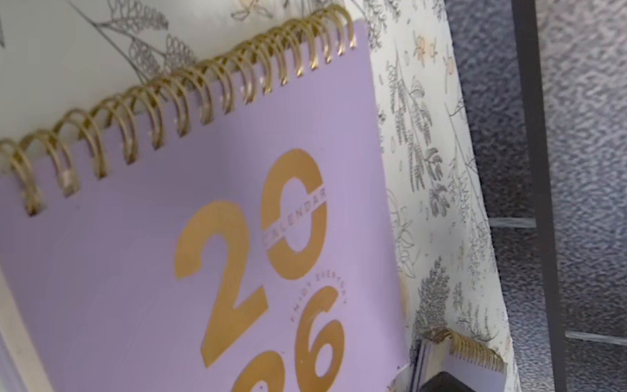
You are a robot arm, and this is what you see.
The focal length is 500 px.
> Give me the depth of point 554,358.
Around 579mm
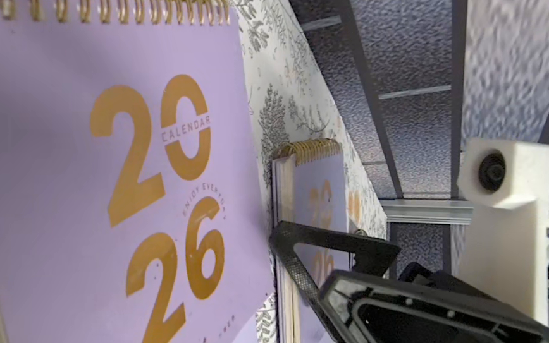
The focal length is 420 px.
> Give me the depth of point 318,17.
Around 414mm
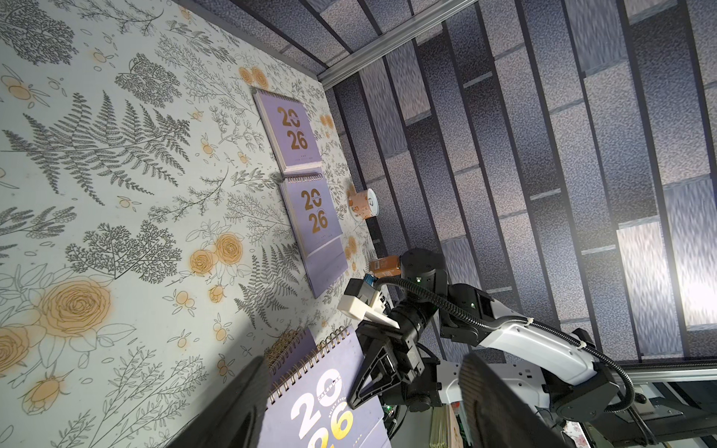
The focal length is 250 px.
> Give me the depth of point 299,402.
Around 279mm
